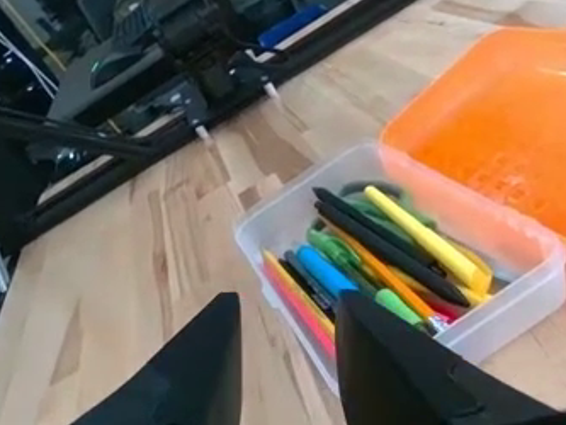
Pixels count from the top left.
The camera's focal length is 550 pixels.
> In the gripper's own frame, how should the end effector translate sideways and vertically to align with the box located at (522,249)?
Right: 14.1 centimetres and down: 6.1 centimetres.
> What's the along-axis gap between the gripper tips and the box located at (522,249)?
17.1 centimetres.
